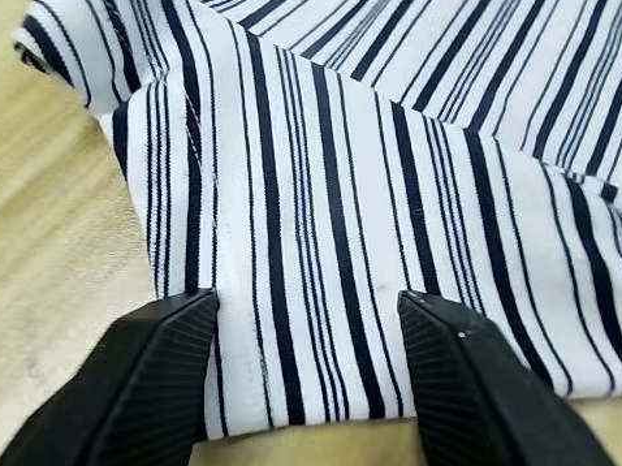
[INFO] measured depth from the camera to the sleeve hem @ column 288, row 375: 93 mm
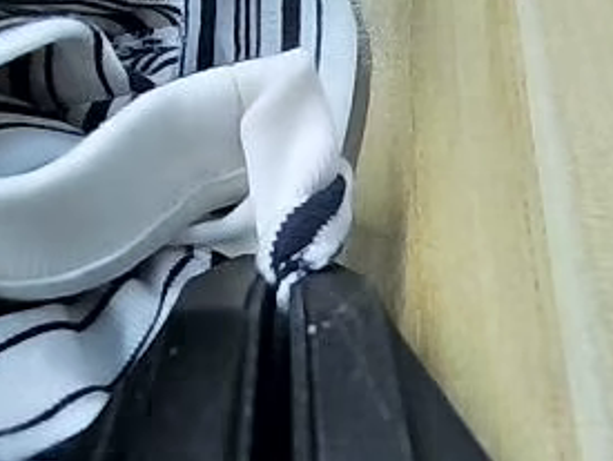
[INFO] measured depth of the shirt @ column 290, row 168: 89 mm
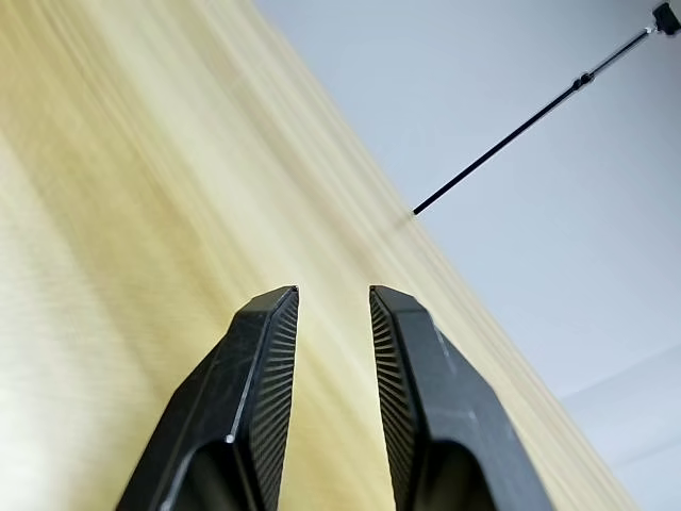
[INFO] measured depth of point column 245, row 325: 72 mm
